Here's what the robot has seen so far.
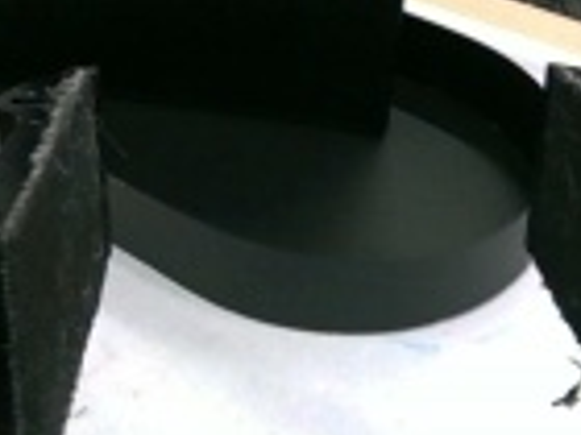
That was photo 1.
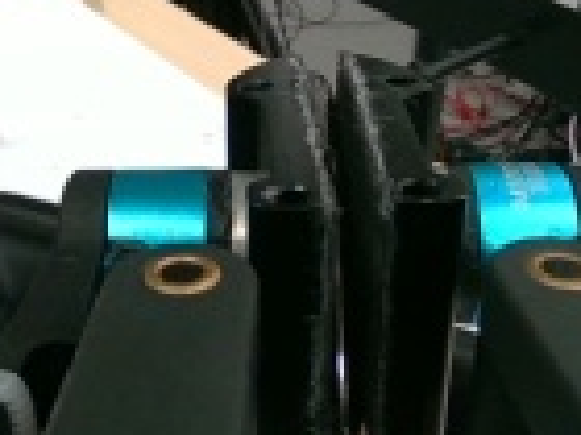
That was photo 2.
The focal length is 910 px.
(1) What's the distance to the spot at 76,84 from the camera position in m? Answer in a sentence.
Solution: The photo places the spot at 76,84 at a depth of 0.559 m.
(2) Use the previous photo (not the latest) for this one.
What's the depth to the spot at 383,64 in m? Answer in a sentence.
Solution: The range from the camera to the spot at 383,64 is 0.327 m.
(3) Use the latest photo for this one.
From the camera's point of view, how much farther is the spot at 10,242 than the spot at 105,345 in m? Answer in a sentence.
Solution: Behind the spot at 105,345, at a greater camera distance, sits the spot at 10,242, by 0.247 m.
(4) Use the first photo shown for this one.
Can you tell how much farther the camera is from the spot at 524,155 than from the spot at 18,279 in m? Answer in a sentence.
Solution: Relative to the spot at 18,279, the spot at 524,155 is further back by 0.258 m.
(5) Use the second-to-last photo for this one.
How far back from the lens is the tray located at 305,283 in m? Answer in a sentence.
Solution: The tray located at 305,283 appears at a camera distance of 0.256 m.
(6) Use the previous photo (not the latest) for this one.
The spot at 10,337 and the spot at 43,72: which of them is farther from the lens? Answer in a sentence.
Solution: Comparing the spot at 10,337 with the spot at 43,72, the object at greater depth is the spot at 43,72.
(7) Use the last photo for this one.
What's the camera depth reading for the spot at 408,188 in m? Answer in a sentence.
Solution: From where the picture was taken, the spot at 408,188 is about 0.087 m away.
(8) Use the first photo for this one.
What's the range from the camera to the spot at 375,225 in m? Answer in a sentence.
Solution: The distance between the lens and the spot at 375,225 is 0.306 m.
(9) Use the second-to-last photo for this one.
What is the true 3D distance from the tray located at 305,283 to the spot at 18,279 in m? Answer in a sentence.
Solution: Between the tray located at 305,283 and the spot at 18,279, the distance is 0.180 m.
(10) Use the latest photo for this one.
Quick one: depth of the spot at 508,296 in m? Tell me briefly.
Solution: The camera depth at the spot at 508,296 is 0.073 m.
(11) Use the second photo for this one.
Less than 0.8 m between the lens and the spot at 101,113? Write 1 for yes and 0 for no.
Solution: 1
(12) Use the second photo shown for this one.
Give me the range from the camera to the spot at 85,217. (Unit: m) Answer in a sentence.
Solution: From the lens, the spot at 85,217 is about 0.090 m away.
